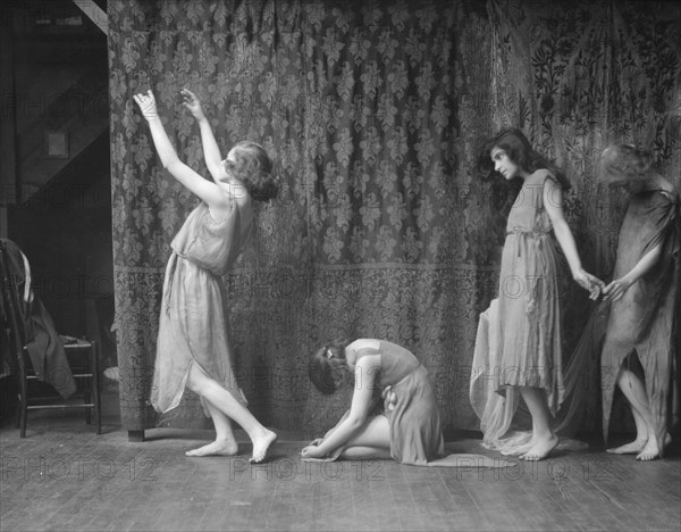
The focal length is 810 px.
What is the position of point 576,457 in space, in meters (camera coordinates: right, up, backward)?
(1.30, -1.06, -4.51)

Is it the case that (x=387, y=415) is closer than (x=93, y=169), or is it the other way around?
(x=387, y=415)

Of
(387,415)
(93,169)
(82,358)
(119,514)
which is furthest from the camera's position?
(93,169)

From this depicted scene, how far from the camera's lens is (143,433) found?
15.9 feet

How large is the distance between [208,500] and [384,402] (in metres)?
1.15

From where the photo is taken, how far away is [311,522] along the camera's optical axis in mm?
3494

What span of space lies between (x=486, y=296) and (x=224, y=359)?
5.16 feet

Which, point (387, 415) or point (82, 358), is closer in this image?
point (387, 415)

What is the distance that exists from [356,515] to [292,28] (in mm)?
2784

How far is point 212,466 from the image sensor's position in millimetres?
4359

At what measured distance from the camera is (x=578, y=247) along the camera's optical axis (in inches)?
189

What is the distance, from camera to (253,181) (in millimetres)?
4625

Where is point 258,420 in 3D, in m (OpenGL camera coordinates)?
(-0.49, -0.92, -4.89)

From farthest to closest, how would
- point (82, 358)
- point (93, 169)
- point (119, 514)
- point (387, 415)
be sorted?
point (93, 169)
point (82, 358)
point (387, 415)
point (119, 514)

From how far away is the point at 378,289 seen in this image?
15.8ft

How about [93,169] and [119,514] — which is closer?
[119,514]

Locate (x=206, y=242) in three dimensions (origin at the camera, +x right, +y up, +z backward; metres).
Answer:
(-0.76, 0.13, -4.61)

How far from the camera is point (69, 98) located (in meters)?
6.18

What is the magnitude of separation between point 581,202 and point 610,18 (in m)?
1.08

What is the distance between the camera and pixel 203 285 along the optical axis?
4621 millimetres

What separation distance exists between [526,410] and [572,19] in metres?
2.31

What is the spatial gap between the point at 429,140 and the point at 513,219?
2.29 feet

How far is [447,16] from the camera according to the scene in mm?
4789
